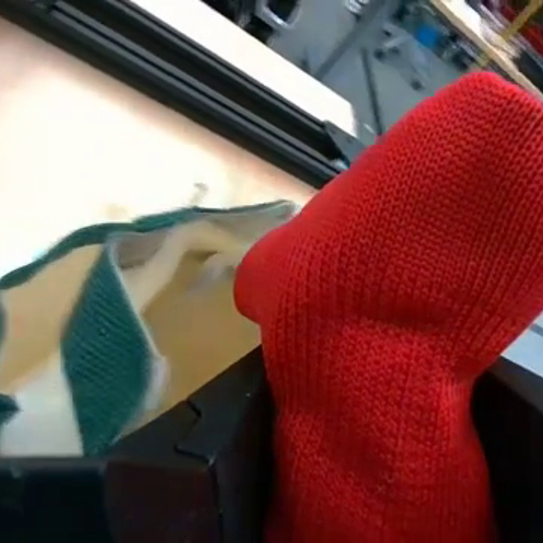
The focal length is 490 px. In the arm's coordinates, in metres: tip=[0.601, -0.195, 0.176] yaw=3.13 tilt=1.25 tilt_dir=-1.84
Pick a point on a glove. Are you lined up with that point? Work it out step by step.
Glove: pixel (418, 302)
Going straight down, the gripper lands at: (102, 542)
Offset right in the picture ≈ -0.017 m, after correcting for the viewing angle (in raw pixels, the point is right of the landing spot)
Offset up in the picture ≈ -0.014 m, after correcting for the viewing angle (in raw pixels, the point is above the landing spot)
Picture right, in the arm's axes = (cos(yaw), sin(yaw)) = (cos(3.13), sin(3.13)) = (-1.000, 0.012)
Picture up, in the arm's axes = (-sin(yaw), cos(yaw)) = (-0.012, -1.000)
Move = offset right · picture right + offset up · picture up = -0.017 · (-1.000, 0.012) + (-0.014) · (-0.012, -1.000) = (0.017, 0.014) m
Target = tip + move = (0.601, -0.195) + (0.017, 0.014) = (0.618, -0.181) m
Distance to move = √(0.017² + 0.014²) = 0.022 m
Lined up (within 0.02 m)? 0.022 ≥ 0.02, so no
